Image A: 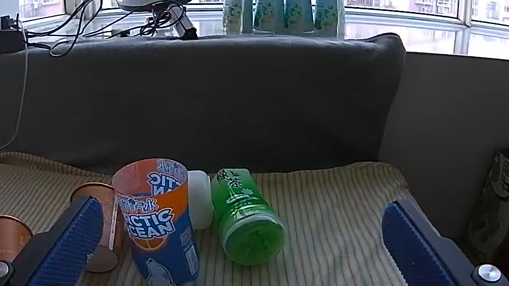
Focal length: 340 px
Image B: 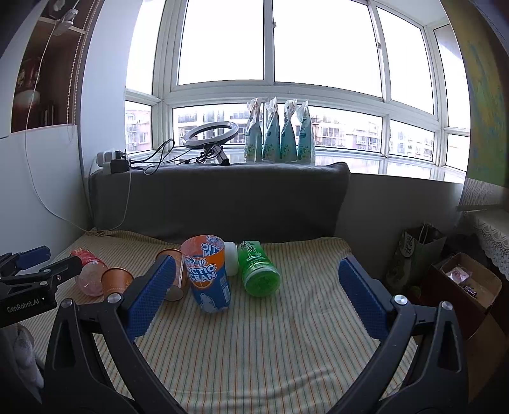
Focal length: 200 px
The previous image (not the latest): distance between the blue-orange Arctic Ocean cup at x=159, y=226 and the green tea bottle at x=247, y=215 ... 94 mm
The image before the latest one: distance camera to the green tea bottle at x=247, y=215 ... 318 mm
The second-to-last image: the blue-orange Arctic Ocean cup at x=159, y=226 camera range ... 259 mm
